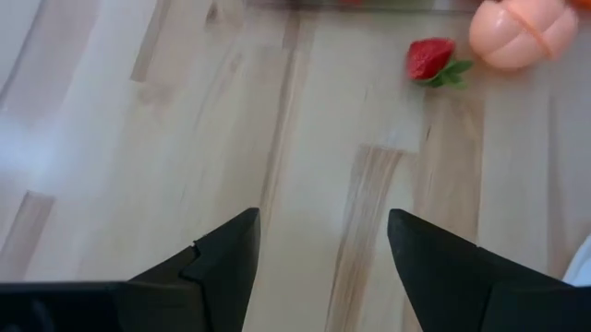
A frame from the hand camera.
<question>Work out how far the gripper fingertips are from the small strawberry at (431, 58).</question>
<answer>14.8 centimeters.</answer>
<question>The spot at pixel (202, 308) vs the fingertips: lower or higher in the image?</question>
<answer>Lower.</answer>
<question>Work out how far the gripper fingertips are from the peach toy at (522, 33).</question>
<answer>18.1 centimeters.</answer>
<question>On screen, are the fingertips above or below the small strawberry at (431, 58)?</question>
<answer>Below.</answer>
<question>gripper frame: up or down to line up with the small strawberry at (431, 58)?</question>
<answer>Up.</answer>
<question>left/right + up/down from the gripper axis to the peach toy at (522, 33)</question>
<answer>12.9 centimeters to the right, then 7.2 centimeters up.</answer>
